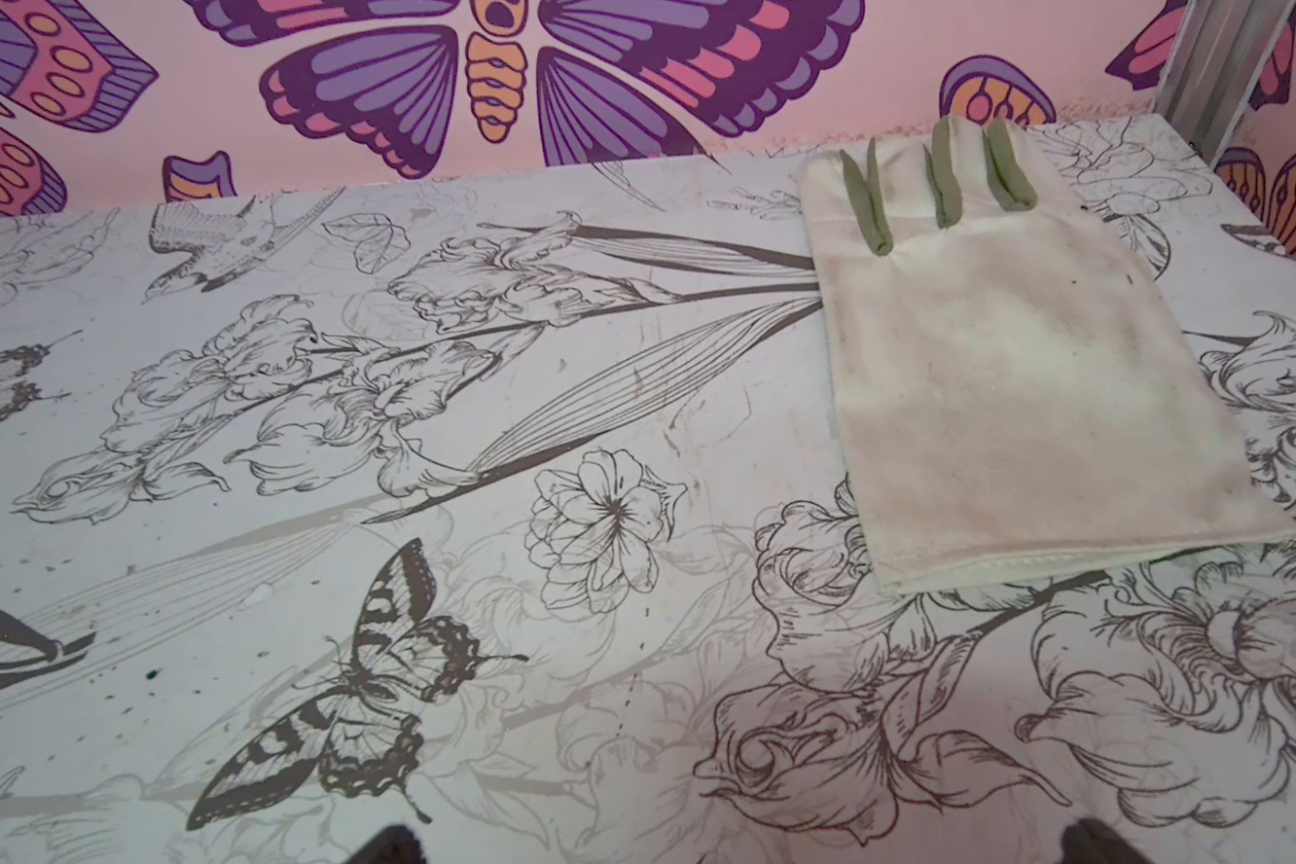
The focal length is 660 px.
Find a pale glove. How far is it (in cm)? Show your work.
Position in the image: (1014, 370)
Opposite edges: (830, 378), (1175, 318)
Apparent size = sqrt((1175 - 830)**2 + (378 - 318)**2) = 350 px
Physical size ~ 13.1 cm
Distance from the camera = focal length * physical size / apparent size = 660 * 13.1 / 350 = 24.7 cm
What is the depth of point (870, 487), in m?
0.221
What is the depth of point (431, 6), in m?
0.355
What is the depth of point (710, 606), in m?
0.206
